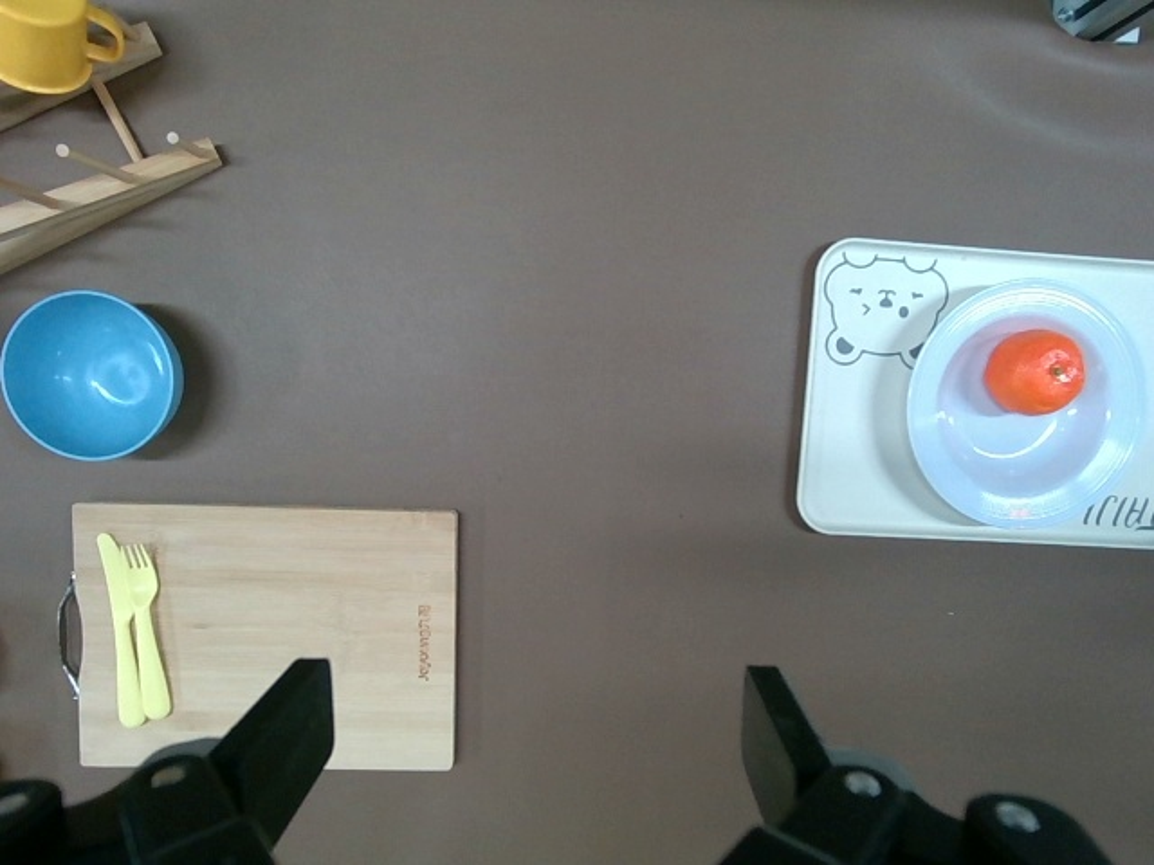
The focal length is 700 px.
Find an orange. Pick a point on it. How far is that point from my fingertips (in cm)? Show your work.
Where the fingertips would meet: at (538, 704), depth ≈ 16.4 cm
Orange: at (1034, 373), depth ≈ 58.0 cm
Ahead = object depth − fingertip depth = 58.0 − 16.4 = 41.6 cm
Right of the fingertips ≈ 38.8 cm
Down from the fingertips ≈ -11.8 cm
Straight-line distance = √(ahead² + right² + down²) = √(41.6² + 38.8² + (-11.8)²) = 58.1 cm
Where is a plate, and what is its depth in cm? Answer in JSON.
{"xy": [983, 460], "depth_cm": 64.3}
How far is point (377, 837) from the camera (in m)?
0.644
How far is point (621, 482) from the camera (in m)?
0.632
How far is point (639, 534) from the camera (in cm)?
63.6
